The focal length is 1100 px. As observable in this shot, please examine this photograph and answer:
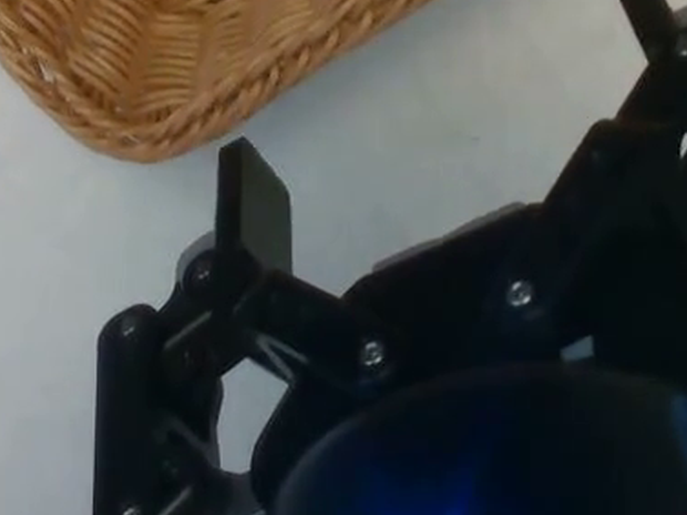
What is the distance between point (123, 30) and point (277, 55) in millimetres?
70

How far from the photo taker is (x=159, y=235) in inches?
17.58

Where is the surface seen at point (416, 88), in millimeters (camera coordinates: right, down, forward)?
(27, -62, 407)

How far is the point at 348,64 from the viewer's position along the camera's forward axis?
0.406 m

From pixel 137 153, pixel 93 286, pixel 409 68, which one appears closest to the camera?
pixel 137 153

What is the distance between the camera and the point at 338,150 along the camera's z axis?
421mm

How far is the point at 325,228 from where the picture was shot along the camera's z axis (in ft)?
1.436

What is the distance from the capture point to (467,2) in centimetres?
39.0

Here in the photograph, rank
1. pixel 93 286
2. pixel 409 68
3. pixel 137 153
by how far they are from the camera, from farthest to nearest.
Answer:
1. pixel 93 286
2. pixel 409 68
3. pixel 137 153

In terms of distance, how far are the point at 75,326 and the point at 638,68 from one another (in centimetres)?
25.1

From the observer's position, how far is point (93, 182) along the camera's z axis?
0.438m

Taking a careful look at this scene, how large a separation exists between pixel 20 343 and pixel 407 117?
0.650ft

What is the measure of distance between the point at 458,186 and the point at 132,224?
0.132m

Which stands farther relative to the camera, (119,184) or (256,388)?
(256,388)

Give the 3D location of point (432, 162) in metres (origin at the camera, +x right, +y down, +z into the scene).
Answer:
(0.034, -0.036, 0.420)

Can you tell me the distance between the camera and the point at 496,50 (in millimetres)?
397

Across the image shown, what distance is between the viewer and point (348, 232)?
43.7cm

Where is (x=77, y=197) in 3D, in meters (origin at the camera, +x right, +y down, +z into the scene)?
(-0.107, -0.024, 0.442)

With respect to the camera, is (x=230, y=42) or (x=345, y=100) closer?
(x=230, y=42)

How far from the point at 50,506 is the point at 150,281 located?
0.455ft

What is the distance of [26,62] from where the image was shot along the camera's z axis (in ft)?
1.139
